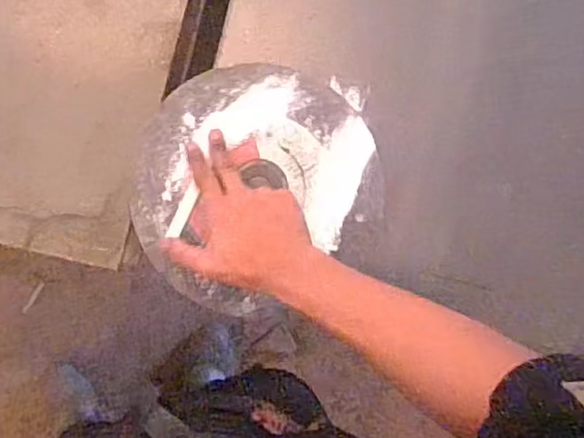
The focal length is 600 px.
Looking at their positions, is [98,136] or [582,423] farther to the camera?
[98,136]

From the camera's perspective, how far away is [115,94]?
23.62 inches

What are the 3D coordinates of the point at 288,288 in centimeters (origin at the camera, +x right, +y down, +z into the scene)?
(-0.5, 5.9, 52.7)

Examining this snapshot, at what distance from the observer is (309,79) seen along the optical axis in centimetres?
63.2

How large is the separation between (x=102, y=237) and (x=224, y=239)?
0.448 feet

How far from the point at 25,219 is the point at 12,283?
6.4 centimetres

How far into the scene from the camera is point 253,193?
54.7 centimetres

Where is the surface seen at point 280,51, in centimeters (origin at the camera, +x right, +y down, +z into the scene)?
(-1.4, -17.7, 63.0)

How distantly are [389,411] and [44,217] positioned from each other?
0.371 meters

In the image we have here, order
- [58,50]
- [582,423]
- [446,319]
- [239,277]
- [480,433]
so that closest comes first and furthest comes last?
[582,423]
[480,433]
[446,319]
[239,277]
[58,50]

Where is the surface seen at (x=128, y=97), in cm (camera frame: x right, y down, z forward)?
(-16.8, -12.5, 60.1)

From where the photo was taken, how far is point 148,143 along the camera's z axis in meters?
0.601

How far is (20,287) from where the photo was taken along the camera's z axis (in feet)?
1.894

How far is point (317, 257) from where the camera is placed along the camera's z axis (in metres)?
0.529

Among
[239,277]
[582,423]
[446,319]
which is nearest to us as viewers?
[582,423]

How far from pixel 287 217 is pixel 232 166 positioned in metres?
0.095

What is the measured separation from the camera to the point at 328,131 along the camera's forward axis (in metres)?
0.632

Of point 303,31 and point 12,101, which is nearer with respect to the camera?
point 12,101

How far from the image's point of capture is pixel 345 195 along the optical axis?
0.633 metres

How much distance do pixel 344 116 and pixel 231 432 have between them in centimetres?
33.2

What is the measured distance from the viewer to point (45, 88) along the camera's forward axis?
1.940 feet

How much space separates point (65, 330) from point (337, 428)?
28.5cm

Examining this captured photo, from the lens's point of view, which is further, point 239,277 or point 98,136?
point 98,136
